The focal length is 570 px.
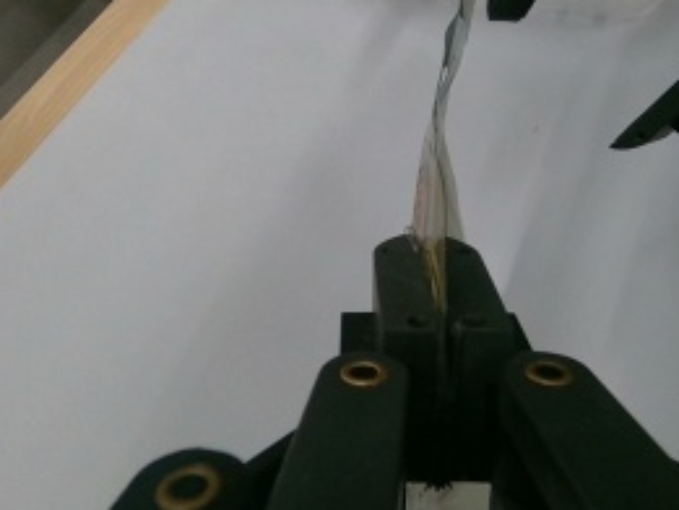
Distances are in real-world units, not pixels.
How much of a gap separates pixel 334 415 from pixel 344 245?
0.830 feet

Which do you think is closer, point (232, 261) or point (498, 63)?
point (232, 261)

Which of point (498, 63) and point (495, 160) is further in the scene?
point (498, 63)

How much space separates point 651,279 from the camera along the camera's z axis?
10.59 inches

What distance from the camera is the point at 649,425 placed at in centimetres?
23.8

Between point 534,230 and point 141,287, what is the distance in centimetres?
22.6

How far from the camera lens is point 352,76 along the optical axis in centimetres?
38.4

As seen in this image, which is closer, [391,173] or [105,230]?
[391,173]

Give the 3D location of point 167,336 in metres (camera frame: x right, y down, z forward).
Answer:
(-0.094, 0.045, 0.316)

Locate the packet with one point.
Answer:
[440, 178]

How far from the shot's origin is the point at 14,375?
1.068 ft

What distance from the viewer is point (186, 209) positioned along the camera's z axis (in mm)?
358

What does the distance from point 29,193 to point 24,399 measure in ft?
0.497

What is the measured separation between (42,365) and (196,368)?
9.5cm

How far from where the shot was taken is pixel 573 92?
33.7 cm

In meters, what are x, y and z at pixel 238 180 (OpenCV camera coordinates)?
(-0.064, -0.047, 0.361)

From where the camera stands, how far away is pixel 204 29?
1.468 ft

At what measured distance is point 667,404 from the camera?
9.45 inches
